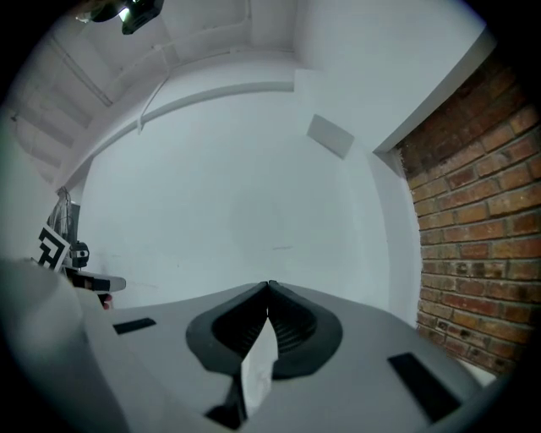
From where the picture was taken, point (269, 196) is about 534 millimetres away.
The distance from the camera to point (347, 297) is 458 millimetres.
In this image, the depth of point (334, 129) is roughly 468 millimetres.
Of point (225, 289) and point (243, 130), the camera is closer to point (225, 289).
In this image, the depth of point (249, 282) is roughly 468 millimetres.
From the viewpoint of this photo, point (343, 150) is 527 millimetres away.
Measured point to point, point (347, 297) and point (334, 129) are 742 millimetres apart.
